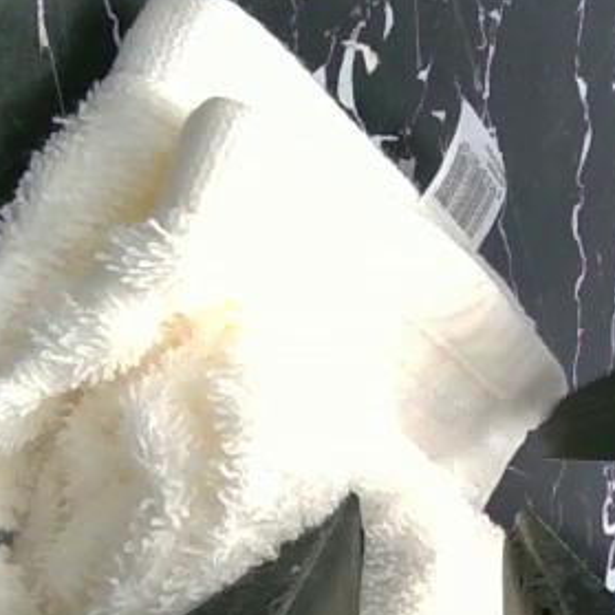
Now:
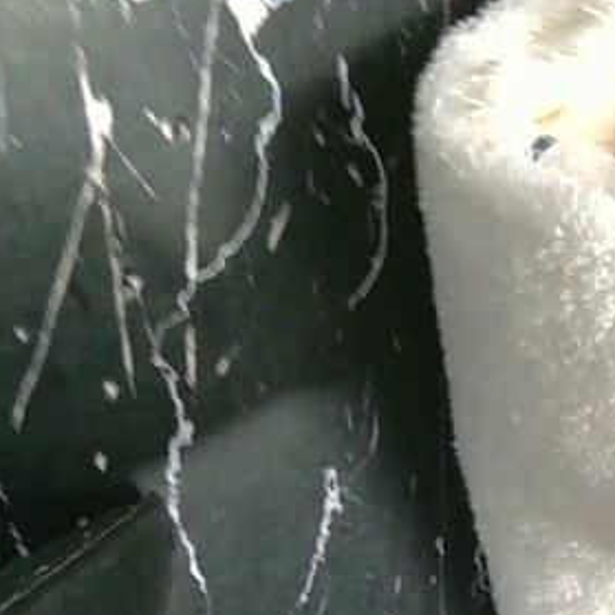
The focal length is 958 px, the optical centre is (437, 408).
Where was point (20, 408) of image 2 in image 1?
out of view
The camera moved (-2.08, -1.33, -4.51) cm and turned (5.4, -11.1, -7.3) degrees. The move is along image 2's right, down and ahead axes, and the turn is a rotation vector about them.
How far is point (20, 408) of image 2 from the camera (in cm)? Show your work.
In image 1: out of view, so can't triangulate
Depth ≈ 13.0 cm
